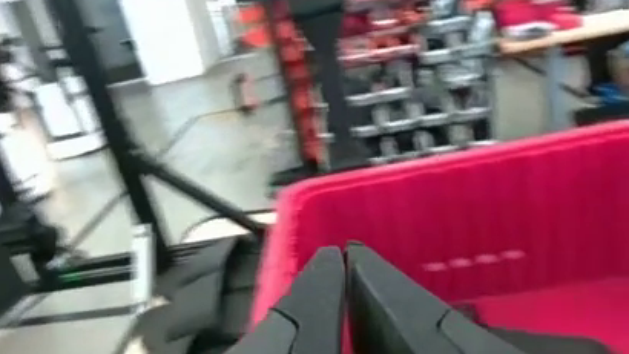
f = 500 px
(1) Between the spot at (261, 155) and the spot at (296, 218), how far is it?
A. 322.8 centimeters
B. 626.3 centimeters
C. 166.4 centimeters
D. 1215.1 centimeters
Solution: A
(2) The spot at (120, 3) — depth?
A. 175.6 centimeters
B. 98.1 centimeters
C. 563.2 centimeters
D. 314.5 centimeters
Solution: C
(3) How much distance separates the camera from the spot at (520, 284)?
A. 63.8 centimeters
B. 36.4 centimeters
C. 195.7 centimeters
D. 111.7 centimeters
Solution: A
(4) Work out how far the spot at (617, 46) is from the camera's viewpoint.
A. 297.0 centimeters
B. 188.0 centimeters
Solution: A
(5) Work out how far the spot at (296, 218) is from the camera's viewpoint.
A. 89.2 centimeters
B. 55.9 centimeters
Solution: B
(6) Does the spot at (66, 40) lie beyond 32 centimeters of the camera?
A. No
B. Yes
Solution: B
